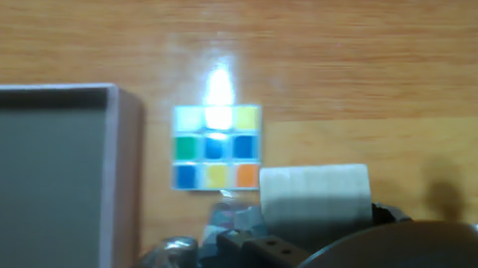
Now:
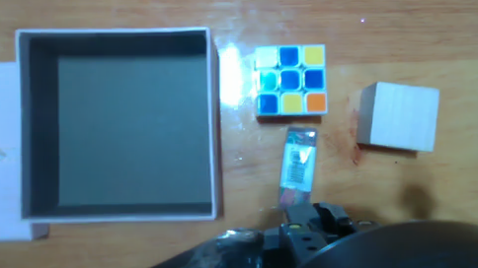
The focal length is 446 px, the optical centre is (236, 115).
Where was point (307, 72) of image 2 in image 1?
[238, 138]
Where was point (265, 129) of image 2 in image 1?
[197, 196]
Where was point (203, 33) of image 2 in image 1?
[105, 90]
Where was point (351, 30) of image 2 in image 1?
[299, 80]
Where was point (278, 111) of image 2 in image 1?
[196, 186]
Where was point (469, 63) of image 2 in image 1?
[437, 121]
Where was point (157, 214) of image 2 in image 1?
out of view
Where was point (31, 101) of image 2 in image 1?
out of view
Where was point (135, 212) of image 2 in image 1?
out of view
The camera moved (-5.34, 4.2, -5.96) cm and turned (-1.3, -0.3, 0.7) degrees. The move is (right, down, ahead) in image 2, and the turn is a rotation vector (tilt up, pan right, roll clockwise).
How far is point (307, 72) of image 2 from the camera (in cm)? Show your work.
In image 1: (238, 138)
Lens distortion: small
Without the rotation = (238, 138) rotated by (1.3, 0.3, -0.7) degrees = (241, 128)
Parallax in x = 241 - 307 = -66 px
Pixels from centre = 241 - 236 = 5 px
Depth = (focal length * move right - pixels from centre * move ahead) / parallax = (446 * (-5.34) - 5 * (-5.96)) / (-66) = (-2381.64 - (-29.8)) / (-66) = -2351.84 / (-66) = 35.6 cm
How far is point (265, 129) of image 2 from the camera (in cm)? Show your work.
In image 1: (197, 196)
Lens distortion: small
Without the rotation = (197, 196) rotated by (1.3, 0.3, -0.7) degrees = (200, 186)
Parallax in x = 200 - 265 = -65 px
Pixels from centre = 200 - 236 = -36 px
Depth = (focal length * move right - pixels from centre * move ahead) / parallax = (446 * (-5.34) - (-36) * (-5.96)) / (-65) = (-2381.64 - 214.56) / (-65) = -2596.2 / (-65) = 39.9 cm
